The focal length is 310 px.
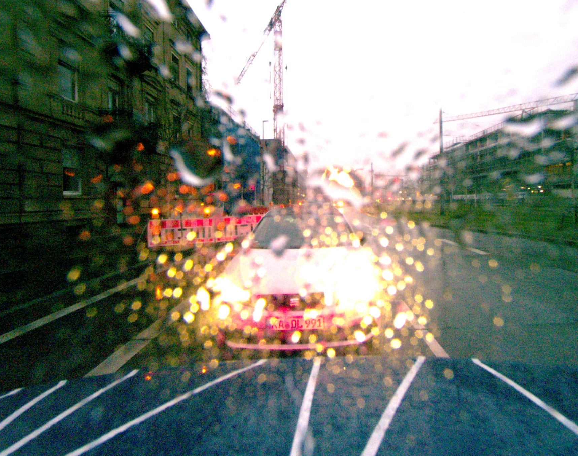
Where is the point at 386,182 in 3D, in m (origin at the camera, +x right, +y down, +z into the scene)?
(17.09, -8.00, 50.39)

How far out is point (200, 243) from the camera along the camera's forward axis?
11.4 m

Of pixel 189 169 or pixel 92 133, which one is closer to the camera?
pixel 92 133

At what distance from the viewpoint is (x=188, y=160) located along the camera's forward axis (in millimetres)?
21769

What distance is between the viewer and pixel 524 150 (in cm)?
6143

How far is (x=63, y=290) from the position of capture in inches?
268

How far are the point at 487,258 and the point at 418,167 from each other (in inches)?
1028

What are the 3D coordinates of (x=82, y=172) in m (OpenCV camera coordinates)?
(-8.07, -2.30, 12.92)

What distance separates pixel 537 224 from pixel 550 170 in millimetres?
58301

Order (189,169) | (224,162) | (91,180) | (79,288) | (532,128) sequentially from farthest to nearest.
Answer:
(532,128) > (224,162) > (189,169) > (91,180) > (79,288)

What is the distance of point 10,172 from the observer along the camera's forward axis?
398 inches

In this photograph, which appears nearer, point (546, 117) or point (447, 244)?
point (447, 244)

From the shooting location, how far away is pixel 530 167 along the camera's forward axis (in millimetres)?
60361

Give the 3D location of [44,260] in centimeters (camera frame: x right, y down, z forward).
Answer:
(-661, 82, 927)

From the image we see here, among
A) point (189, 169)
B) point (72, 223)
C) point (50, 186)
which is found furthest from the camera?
point (189, 169)

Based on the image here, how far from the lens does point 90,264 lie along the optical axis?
9.10 metres

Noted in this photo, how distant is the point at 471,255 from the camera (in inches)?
315

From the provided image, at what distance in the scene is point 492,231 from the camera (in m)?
12.2

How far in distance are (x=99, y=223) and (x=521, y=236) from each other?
16.6 meters

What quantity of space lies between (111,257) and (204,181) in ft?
51.6

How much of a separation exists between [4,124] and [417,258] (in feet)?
41.5

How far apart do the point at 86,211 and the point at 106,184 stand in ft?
8.39

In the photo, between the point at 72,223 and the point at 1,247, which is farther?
the point at 72,223
